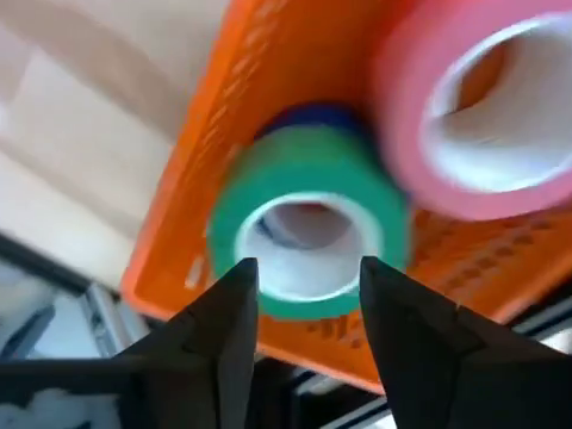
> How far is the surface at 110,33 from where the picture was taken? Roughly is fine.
From where the picture was taken, the surface at 110,33 is about 130 mm away.
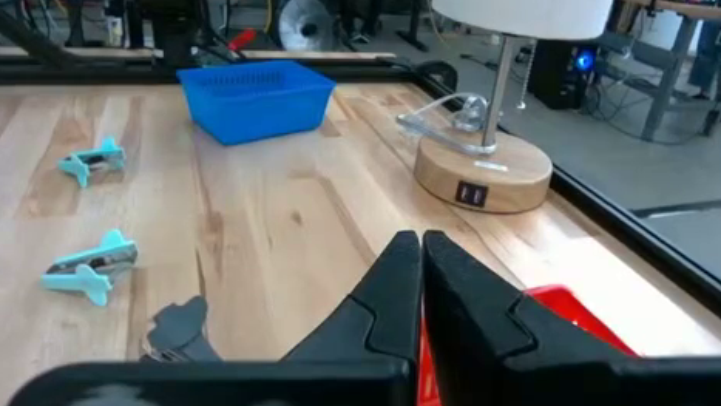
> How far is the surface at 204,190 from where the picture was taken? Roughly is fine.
From where the picture was taken, the surface at 204,190 is about 460 mm away.
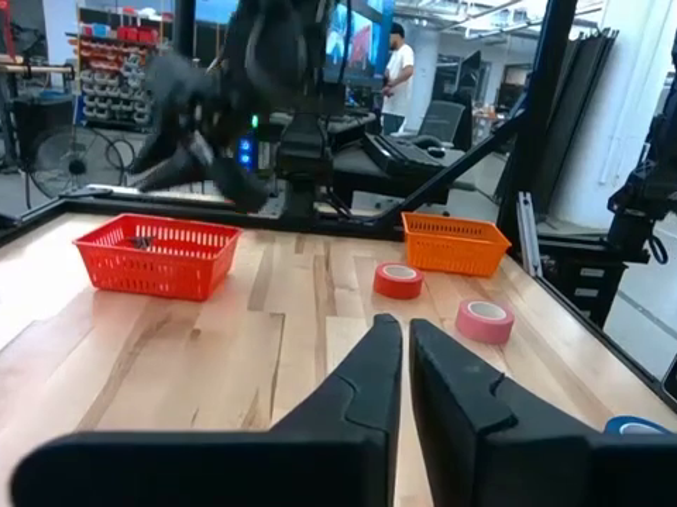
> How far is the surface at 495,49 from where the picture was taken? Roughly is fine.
From where the picture was taken, the surface at 495,49 is about 3535 mm away.
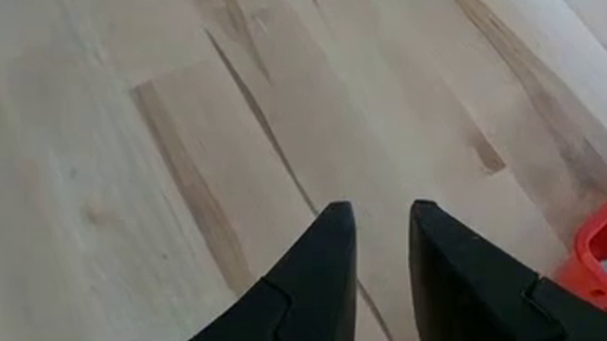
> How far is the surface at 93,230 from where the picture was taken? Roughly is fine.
From where the picture was taken, the surface at 93,230 is about 240 mm away.
